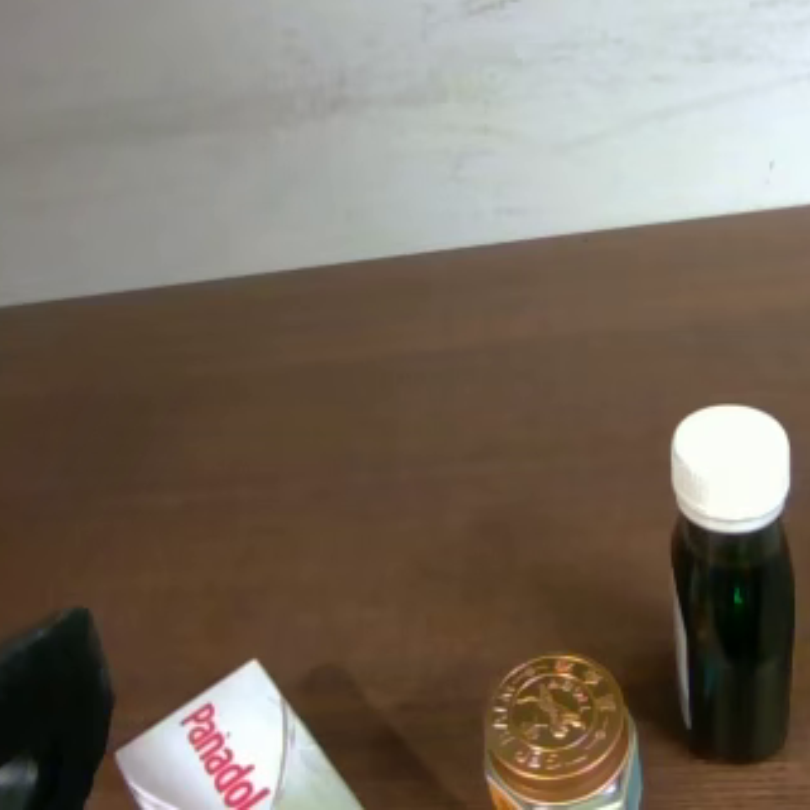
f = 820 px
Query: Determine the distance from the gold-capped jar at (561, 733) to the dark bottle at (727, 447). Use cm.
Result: Looks like 8.6 cm.
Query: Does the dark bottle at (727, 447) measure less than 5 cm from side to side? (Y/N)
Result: Y.
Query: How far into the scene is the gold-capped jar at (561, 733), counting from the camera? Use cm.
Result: 21.2 cm.
